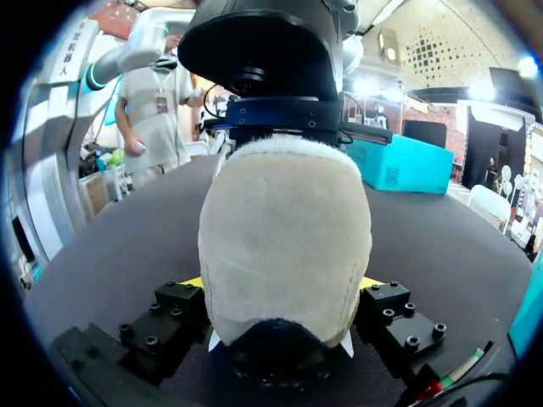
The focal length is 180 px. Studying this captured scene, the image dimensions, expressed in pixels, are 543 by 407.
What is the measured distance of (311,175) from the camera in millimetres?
52

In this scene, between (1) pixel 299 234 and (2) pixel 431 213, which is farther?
(2) pixel 431 213

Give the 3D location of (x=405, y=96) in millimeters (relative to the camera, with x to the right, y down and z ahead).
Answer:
(4132, -3816, 4100)

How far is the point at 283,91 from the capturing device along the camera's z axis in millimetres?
85

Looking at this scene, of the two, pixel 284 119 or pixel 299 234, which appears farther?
pixel 284 119

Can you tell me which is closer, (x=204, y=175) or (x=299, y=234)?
(x=299, y=234)

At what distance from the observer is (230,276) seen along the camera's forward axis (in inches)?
2.15

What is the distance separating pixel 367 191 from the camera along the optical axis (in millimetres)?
379

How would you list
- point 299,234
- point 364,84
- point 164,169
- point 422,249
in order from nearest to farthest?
point 299,234
point 422,249
point 164,169
point 364,84

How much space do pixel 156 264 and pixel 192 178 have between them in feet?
1.204

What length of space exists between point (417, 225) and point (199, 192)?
42.8 centimetres

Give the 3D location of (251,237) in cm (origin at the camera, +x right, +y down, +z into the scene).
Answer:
(-1.0, 0.9, 5.3)

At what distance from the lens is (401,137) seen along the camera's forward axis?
32.7 centimetres

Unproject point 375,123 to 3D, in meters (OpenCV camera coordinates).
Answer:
(2.373, -2.198, 3.790)

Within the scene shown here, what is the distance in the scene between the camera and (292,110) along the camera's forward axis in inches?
3.66

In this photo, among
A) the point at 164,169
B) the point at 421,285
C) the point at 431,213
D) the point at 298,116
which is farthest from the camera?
the point at 164,169

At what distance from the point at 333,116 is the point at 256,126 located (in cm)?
4.8

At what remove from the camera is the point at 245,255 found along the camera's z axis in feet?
0.176

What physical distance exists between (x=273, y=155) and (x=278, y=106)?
62 mm

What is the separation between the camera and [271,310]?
0.171 feet

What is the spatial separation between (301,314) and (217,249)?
0.036 metres

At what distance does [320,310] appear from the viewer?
53 mm
